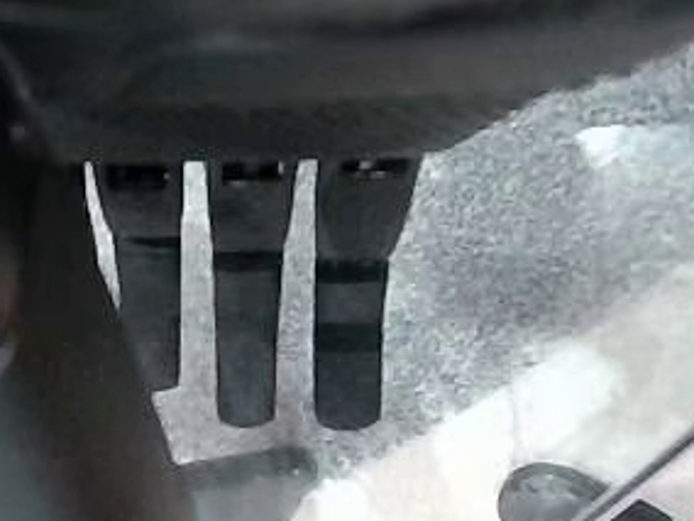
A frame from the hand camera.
less depth (the spot at x=348, y=167 vs the spot at x=499, y=204) - The spot at x=348, y=167.
the spot at x=538, y=72 observed depth - 6 cm.
the spot at x=453, y=355 depth value - 58 cm.
